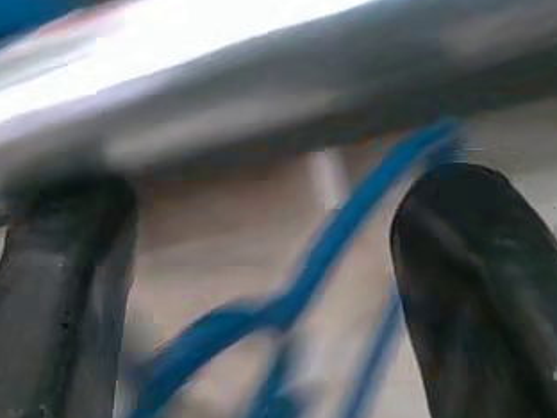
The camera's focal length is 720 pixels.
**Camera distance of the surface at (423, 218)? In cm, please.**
About 9.1 centimeters.

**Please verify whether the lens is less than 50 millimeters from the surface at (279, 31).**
Nope.

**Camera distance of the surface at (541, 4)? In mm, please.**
About 76 millimeters.

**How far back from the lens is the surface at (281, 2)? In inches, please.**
About 3.1 inches.

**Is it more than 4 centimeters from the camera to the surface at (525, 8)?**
Yep.

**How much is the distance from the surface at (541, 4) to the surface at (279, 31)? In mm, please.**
About 27 millimeters.

